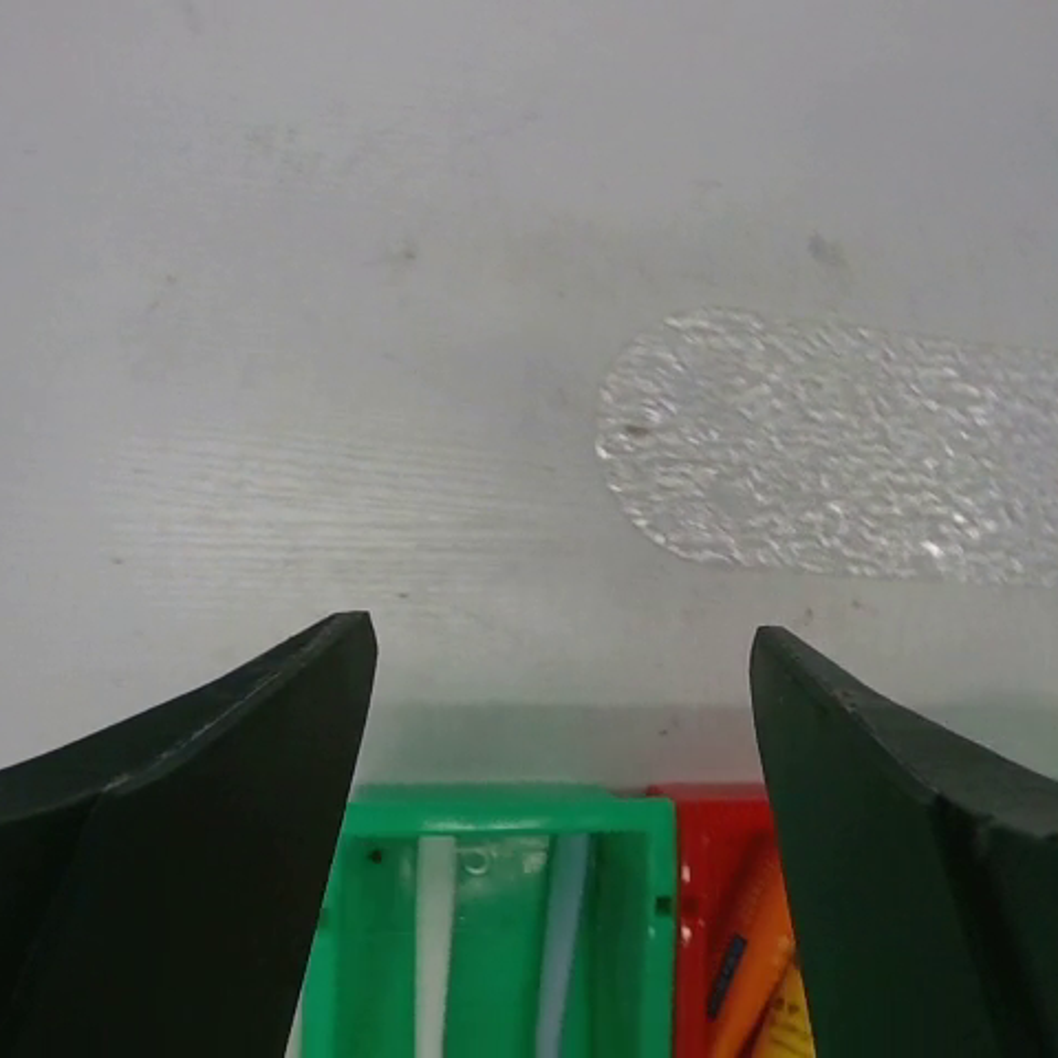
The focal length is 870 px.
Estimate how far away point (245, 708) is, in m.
0.10
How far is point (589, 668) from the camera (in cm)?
37.1
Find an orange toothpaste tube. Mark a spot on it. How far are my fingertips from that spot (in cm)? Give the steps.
Where the fingertips would meet: at (559, 638), depth ≈ 14.9 cm
Orange toothpaste tube: at (757, 953), depth ≈ 33.6 cm
Ahead = object depth − fingertip depth = 33.6 − 14.9 = 18.7 cm
Right of the fingertips ≈ 7.1 cm
Down from the fingertips ≈ 14.5 cm
Total distance = √(ahead² + right² + down²) = √(18.7² + 7.1² + 14.5²) = 24.7 cm
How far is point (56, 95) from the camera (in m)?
0.35
